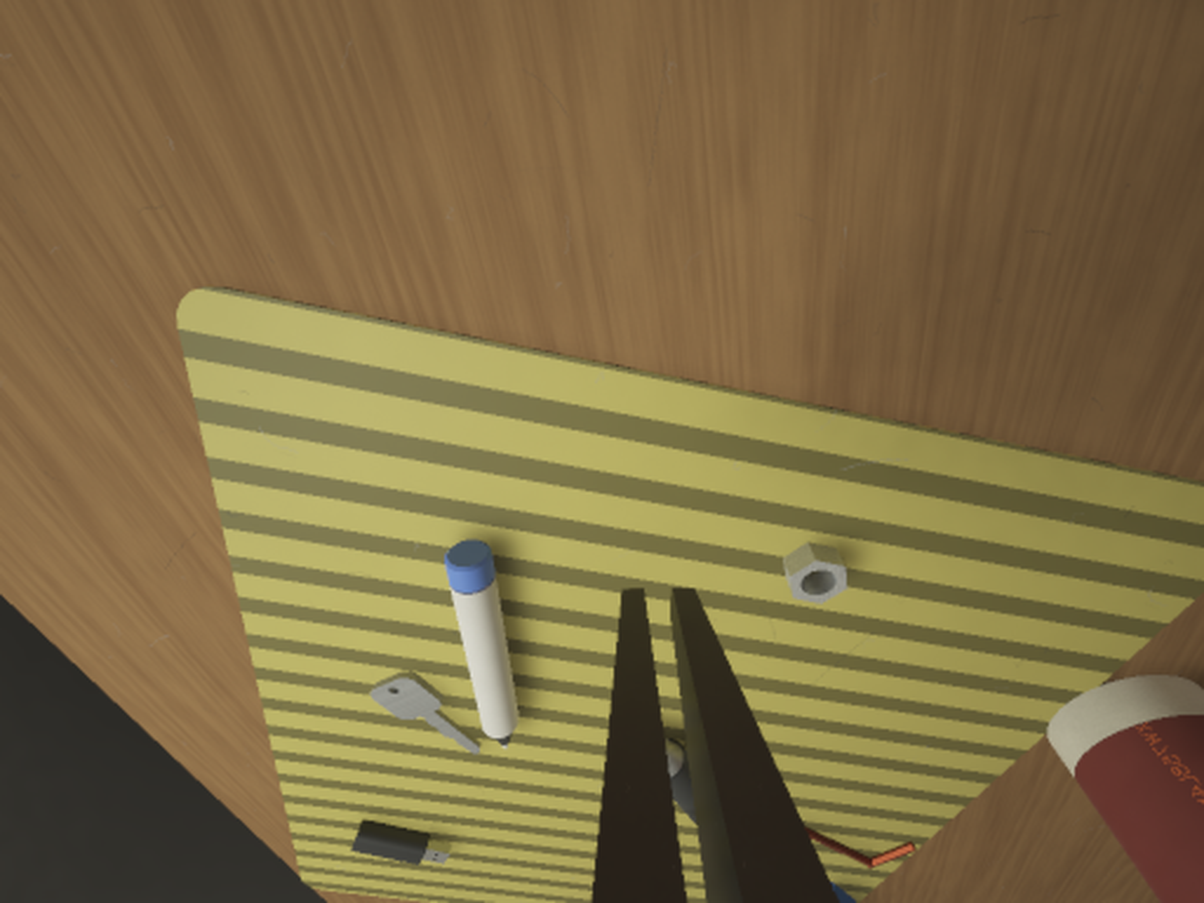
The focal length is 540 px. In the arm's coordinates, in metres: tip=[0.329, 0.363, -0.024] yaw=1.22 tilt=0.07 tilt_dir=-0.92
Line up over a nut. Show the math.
Nut: pixel (817, 582)
Where the gripper would land: (645, 454)
Offset right in the picture ≈ 0.055 m
Offset up in the picture ≈ -0.045 m
Picture right, in the arm's axes = (cos(yaw), sin(yaw)) = (cos(1.22), sin(1.22)) = (0.344, 0.939)
Picture up, in the arm's axes = (-sin(yaw), cos(yaw)) = (-0.939, 0.344)
Move = offset right × picture right + offset up × picture up = 0.055 × (0.344, 0.939) + (-0.045) × (-0.939, 0.344) = (0.061, 0.036) m
Target = tip + move = (0.329, 0.363) + (0.061, 0.036) = (0.390, 0.399) m
Distance to move = √(0.061² + 0.036²) = 0.071 m
Lined up before moving (within 0.02 m)? 0.071 ≥ 0.02, so no
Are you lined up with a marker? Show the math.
Marker: pixel (483, 636)
Where the gripper would land: (645, 454)
Offset right in the picture ≈ -0.051 m
Offset up in the picture ≈ -0.059 m
Picture right, in the arm's axes = (cos(yaw), sin(yaw)) = (cos(1.22), sin(1.22)) = (0.344, 0.939)
Picture up, in the arm's axes = (-sin(yaw), cos(yaw)) = (-0.939, 0.344)
Move = offset right × picture right + offset up × picture up = -0.051 × (0.344, 0.939) + (-0.059) × (-0.939, 0.344) = (0.038, -0.068) m
Target = tip + move = (0.329, 0.363) + (0.038, -0.068) = (0.367, 0.295) m
Distance to move = √(0.038² + (-0.068)²) = 0.078 m
Lined up (within 0.02 m)? 0.078 ≥ 0.02, so no
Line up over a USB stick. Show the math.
USB stick: pixel (398, 843)
Where the gripper would land: (645, 454)
Offset right in the picture ≈ -0.115 m
Offset up in the picture ≈ -0.217 m
Picture right, in the arm's axes = (cos(yaw), sin(yaw)) = (cos(1.22), sin(1.22)) = (0.344, 0.939)
Picture up, in the arm's axes = (-sin(yaw), cos(yaw)) = (-0.939, 0.344)
Move = offset right × picture right + offset up × picture up = -0.115 × (0.344, 0.939) + (-0.217) × (-0.939, 0.344) = (0.164, -0.183) m
Target = tip + move = (0.329, 0.363) + (0.164, -0.183) = (0.493, 0.180) m
Distance to move = √(0.164² + (-0.183)²) = 0.246 m
Lined up before moving (within 0.02 m)? 0.246 ≥ 0.02, so no
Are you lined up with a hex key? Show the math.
Hex key: pixel (861, 857)
Where the gripper would land: (645, 454)
Offset right in the picture ≈ 0.112 m
Offset up in the picture ≈ -0.233 m
Picture right, in the arm's axes = (cos(yaw), sin(yaw)) = (cos(1.22), sin(1.22)) = (0.344, 0.939)
Picture up, in the arm's axes = (-sin(yaw), cos(yaw)) = (-0.939, 0.344)
Move = offset right × picture right + offset up × picture up = 0.112 × (0.344, 0.939) + (-0.233) × (-0.939, 0.344) = (0.257, 0.025) m
Target = tip + move = (0.329, 0.363) + (0.257, 0.025) = (0.586, 0.388) m
Distance to move = √(0.257² + 0.025²) = 0.258 m
Lined up (within 0.02 m)? 0.258 ≥ 0.02, so no
